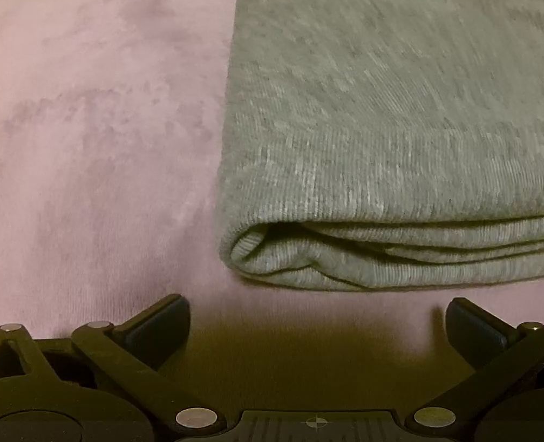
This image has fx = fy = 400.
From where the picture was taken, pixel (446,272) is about 5.6in away.
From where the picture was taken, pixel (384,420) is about 2.4in away.
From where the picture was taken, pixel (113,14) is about 8.8in away.
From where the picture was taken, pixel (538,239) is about 5.4in away.
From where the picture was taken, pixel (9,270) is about 5.4in away.
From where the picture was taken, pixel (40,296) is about 5.3in away.
